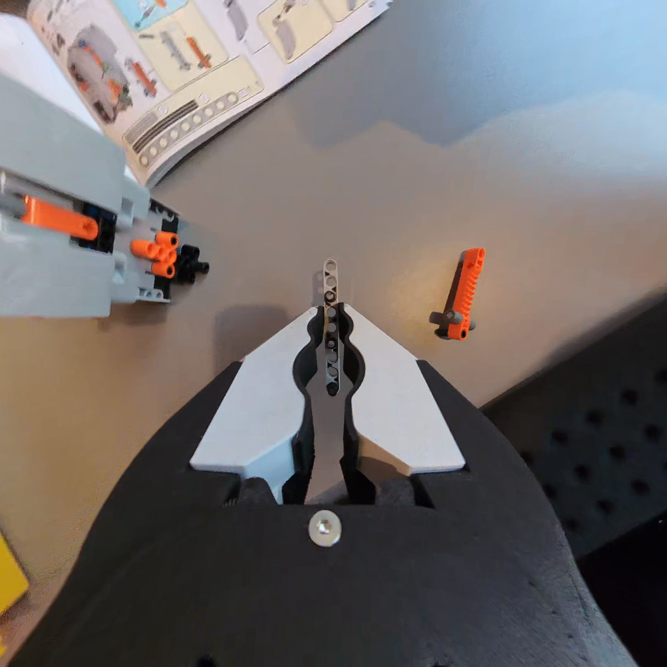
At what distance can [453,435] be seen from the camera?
0.071m

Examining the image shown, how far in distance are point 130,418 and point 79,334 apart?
0.214 ft

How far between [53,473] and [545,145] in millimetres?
382

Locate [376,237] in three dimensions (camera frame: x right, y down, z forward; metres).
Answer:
(0.027, -0.060, 0.175)

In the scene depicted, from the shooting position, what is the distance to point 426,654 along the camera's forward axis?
38 mm

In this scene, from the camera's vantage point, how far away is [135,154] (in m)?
0.169

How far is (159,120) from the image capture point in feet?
0.543

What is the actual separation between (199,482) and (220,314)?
0.136 metres

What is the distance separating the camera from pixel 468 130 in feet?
0.551

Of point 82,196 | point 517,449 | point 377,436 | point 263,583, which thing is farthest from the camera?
point 517,449

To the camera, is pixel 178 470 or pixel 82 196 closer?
pixel 178 470

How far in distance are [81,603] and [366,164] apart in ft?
0.669

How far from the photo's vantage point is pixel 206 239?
17.9 cm

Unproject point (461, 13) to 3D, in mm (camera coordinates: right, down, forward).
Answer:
(75, -187, 164)

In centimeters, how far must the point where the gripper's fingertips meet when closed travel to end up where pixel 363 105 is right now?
12.7

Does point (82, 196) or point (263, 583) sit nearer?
point (263, 583)

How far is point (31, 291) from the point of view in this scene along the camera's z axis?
8.6cm

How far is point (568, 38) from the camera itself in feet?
0.531

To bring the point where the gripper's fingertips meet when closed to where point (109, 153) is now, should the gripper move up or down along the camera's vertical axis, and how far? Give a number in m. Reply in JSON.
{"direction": "up", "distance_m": 0.050}

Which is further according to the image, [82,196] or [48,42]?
[48,42]

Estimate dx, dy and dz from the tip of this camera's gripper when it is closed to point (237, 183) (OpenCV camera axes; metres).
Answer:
(-0.060, -0.080, 0.023)

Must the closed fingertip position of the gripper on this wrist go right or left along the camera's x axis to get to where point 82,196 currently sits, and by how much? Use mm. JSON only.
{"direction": "left", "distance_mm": 84}

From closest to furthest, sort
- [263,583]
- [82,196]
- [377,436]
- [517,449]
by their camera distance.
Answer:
1. [263,583]
2. [377,436]
3. [82,196]
4. [517,449]

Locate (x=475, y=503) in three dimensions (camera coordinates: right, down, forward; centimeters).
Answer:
(2.9, 3.5, 5.7)

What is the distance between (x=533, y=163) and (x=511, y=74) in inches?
2.07

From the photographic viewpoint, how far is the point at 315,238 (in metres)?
0.176

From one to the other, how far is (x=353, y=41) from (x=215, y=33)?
0.270 ft
